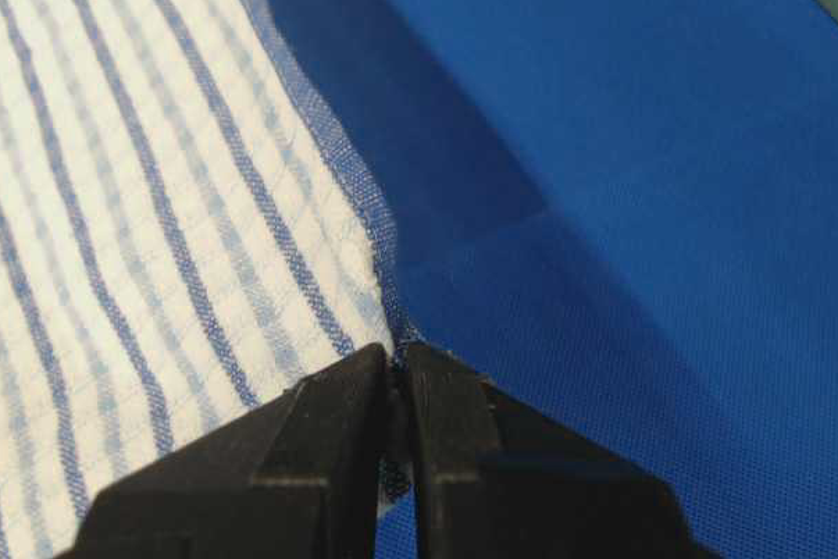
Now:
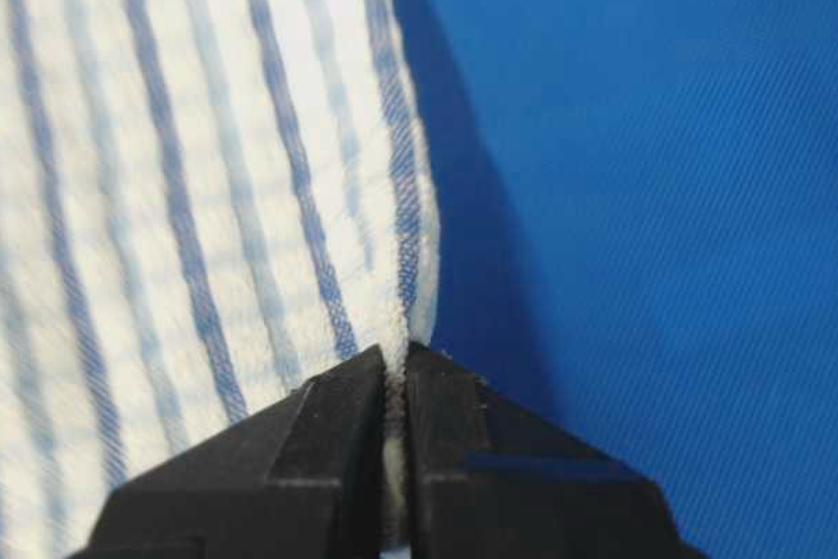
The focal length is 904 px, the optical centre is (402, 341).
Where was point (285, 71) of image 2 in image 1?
out of view
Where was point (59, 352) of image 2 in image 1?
out of view
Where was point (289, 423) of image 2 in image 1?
on the gripper
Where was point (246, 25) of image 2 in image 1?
out of view
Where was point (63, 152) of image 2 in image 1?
out of view
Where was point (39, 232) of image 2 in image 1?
out of view
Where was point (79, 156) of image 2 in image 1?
out of view
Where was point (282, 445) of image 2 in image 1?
on the gripper
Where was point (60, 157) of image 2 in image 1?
out of view
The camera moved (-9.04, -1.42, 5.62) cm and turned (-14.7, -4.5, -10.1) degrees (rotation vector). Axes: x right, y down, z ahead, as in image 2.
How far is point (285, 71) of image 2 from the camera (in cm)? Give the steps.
Same point in image 1: out of view, so can't triangulate
Depth ~ 19.2 cm
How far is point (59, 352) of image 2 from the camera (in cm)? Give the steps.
Same point in image 1: out of view, so can't triangulate
Depth ~ 19.1 cm
